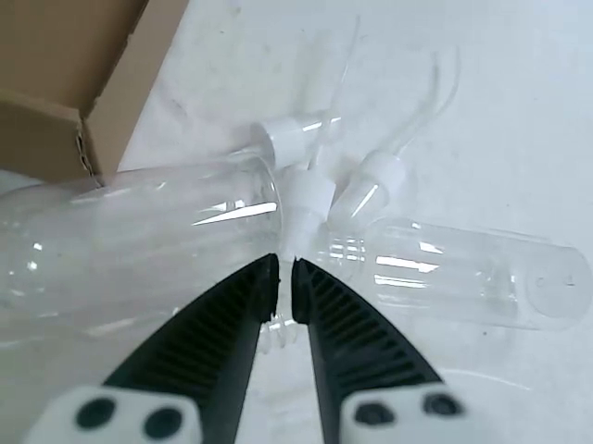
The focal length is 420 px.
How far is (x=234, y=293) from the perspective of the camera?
4.64 inches

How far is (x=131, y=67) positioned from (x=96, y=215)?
0.061 metres

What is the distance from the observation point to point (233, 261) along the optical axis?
0.599 ft

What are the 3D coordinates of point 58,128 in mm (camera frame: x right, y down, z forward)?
(-78, -30, 134)

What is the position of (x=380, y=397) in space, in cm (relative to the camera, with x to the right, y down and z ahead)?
(1.4, 3.3, 7.8)

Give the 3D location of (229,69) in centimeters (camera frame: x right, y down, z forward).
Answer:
(-4.0, -8.2, 22.4)

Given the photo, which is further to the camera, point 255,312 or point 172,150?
point 172,150

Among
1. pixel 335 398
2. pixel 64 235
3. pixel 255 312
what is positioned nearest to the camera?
pixel 335 398

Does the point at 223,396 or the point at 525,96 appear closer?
the point at 223,396

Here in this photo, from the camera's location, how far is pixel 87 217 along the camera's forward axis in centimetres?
16.9

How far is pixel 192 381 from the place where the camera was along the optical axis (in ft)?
0.279

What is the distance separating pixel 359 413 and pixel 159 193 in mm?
138

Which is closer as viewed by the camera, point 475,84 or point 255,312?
point 255,312

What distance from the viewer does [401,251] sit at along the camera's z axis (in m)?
0.208

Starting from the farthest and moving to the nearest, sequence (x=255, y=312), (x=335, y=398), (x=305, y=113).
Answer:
(x=305, y=113), (x=255, y=312), (x=335, y=398)

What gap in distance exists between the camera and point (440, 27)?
0.968ft

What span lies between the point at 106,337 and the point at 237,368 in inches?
3.43

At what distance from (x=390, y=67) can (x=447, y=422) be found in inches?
9.13

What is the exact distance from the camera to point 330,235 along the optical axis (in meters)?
0.197

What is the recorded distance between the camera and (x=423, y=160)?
0.237 metres

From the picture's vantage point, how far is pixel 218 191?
0.624 feet

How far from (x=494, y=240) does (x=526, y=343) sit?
5.5 centimetres
